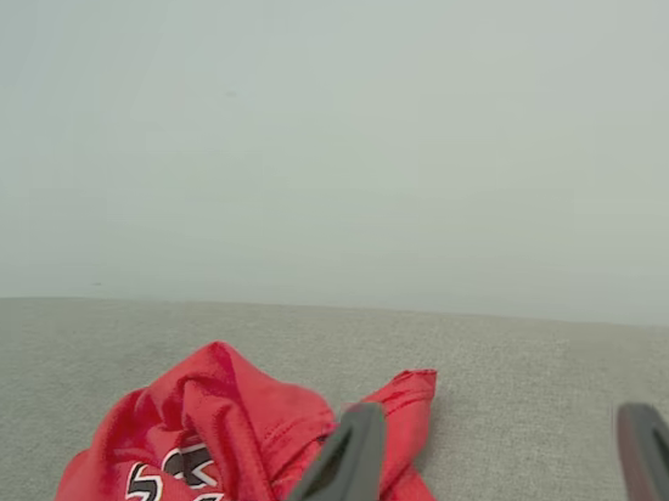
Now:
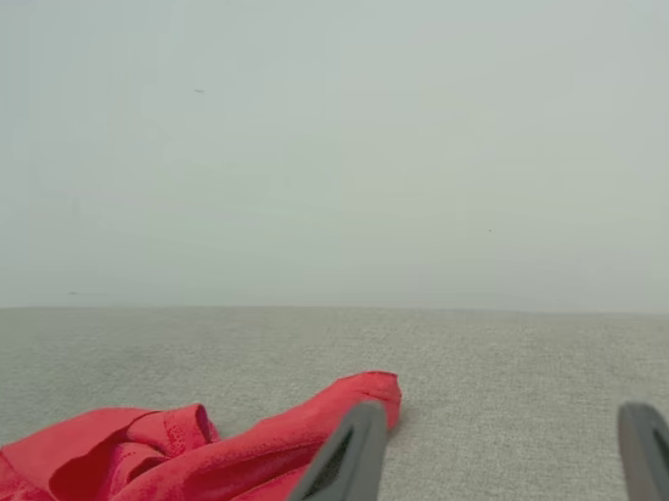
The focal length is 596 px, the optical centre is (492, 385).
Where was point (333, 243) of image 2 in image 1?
[361, 243]
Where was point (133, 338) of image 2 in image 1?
[156, 333]
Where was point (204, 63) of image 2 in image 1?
[238, 56]
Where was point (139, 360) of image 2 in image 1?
[162, 356]
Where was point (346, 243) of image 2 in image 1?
[373, 243]
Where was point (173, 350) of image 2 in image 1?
[196, 348]
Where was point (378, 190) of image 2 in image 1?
[409, 190]
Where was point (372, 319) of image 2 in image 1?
[400, 322]
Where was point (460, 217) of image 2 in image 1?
[491, 220]
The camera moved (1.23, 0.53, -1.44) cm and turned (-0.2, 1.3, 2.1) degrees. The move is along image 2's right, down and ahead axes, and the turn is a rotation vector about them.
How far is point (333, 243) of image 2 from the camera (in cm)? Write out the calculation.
In image 1: (361, 243)
Lens distortion: small
Corrected for the turn = (361, 243) rotated by (0.2, -1.3, -2.1) degrees = (341, 245)
Disparity in x = 341 - 333 = 8 px, too small to triangulate
Depth by eye: about 65.3 cm
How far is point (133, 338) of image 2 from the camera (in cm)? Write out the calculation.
In image 1: (156, 333)
Lens distortion: small
Corrected for the turn = (156, 333) rotated by (0.2, -1.3, -2.1) degrees = (136, 343)
Disparity in y = 343 - 338 = 5 px, too small to triangulate
Depth by eye: about 48.6 cm
